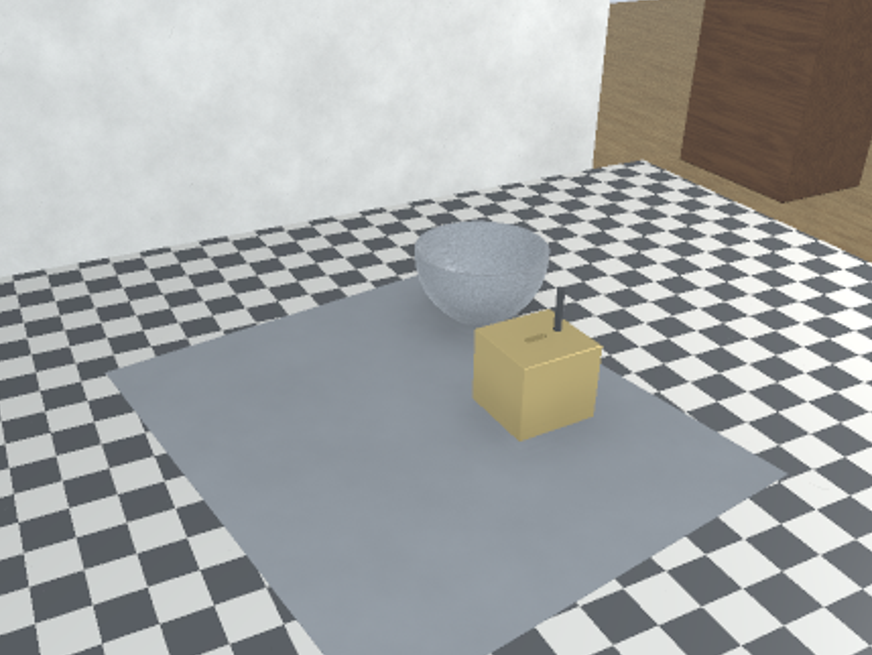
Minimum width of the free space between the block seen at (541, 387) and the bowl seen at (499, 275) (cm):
5.6 cm
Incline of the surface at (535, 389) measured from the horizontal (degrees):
90°
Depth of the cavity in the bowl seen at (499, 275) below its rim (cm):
5.2 cm
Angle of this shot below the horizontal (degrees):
29°
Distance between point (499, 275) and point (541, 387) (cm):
12.8 cm
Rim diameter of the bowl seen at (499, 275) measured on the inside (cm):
10.4 cm
